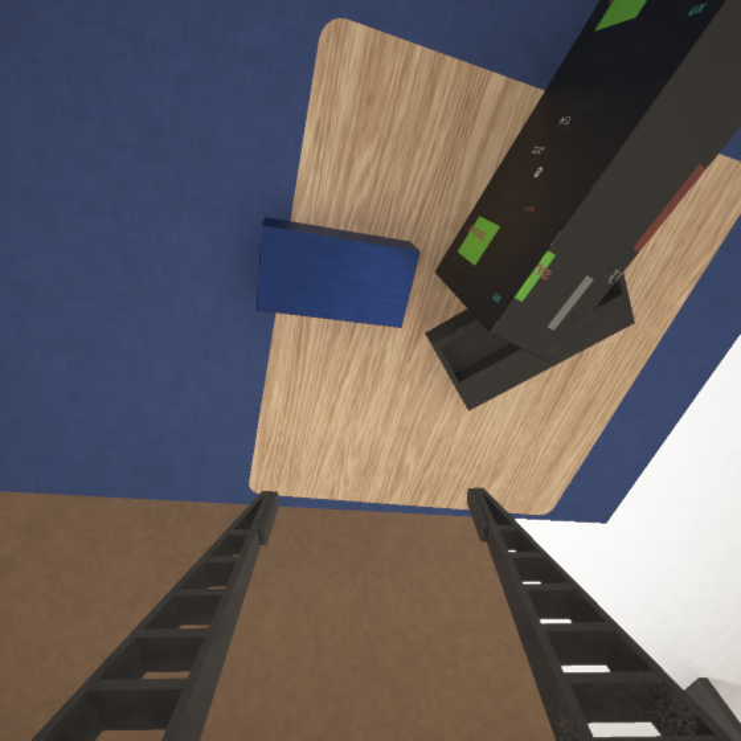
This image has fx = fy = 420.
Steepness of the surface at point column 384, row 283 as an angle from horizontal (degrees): 0°
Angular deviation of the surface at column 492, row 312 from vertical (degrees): 0°
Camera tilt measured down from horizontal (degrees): 59°
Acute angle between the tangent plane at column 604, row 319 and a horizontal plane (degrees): 0°
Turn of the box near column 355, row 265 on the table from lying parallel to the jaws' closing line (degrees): 12°
